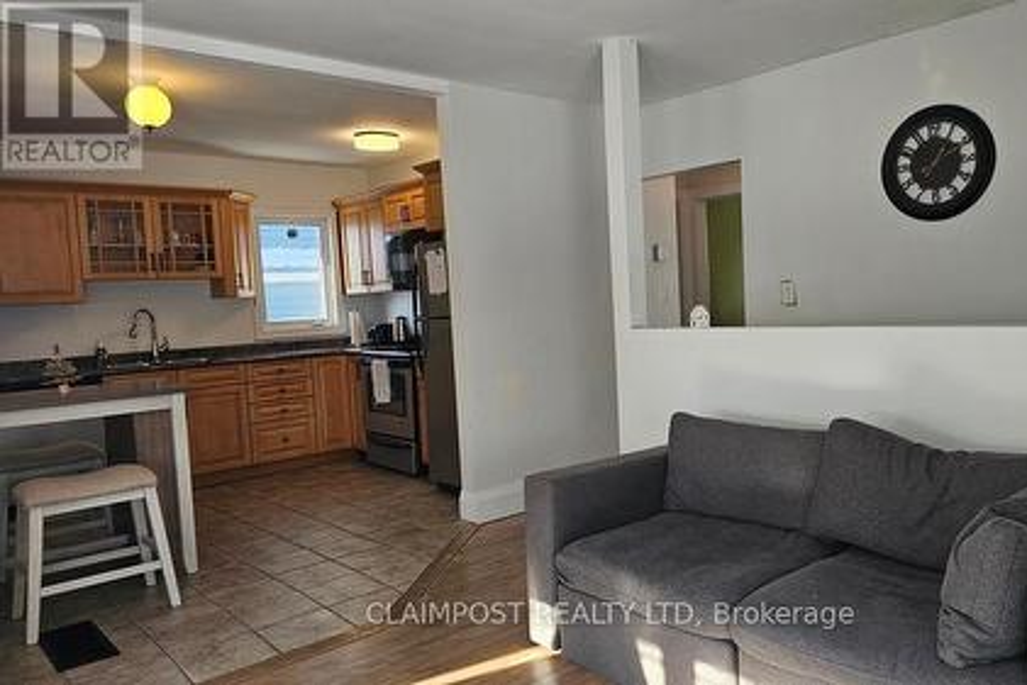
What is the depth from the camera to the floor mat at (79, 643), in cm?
290.6
